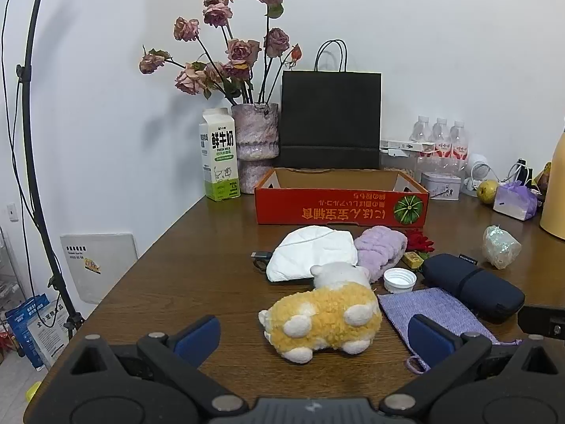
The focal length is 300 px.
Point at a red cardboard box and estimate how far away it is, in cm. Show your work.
Pixel: (303, 197)
Edges: (255, 195), (428, 199)
Size in pixels = sqrt((428 - 255)**2 + (199 - 195)**2) = 173 px
Physical size ~ 32.2 cm
Distance = focal length * physical size / size in pixels = 300 * 32.2 / 173 = 55.8 cm
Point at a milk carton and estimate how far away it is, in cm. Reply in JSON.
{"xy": [218, 128], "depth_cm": 64.3}
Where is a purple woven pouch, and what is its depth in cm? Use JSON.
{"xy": [433, 302], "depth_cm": 31.2}
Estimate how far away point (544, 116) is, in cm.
75.4
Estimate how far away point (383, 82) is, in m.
0.75
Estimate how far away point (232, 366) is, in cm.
23.8
